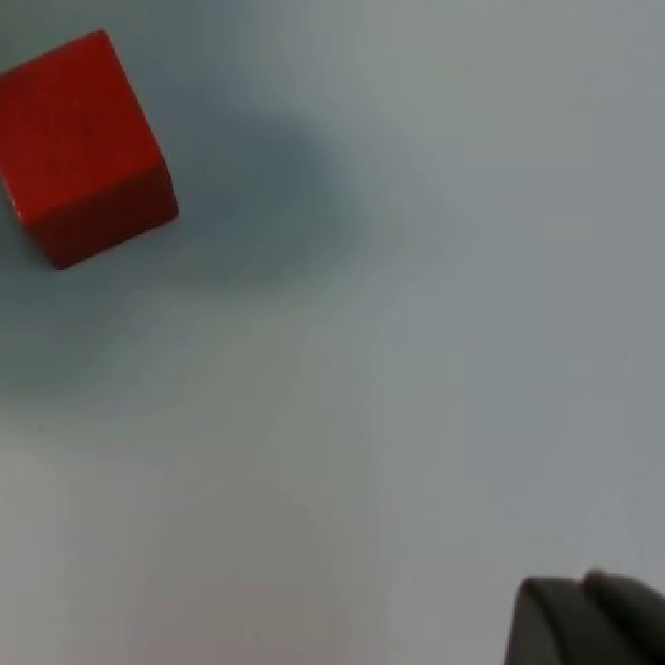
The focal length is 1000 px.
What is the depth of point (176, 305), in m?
0.346
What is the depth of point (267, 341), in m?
0.340
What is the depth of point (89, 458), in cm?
33.9
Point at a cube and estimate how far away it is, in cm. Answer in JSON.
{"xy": [68, 144], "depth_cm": 30.7}
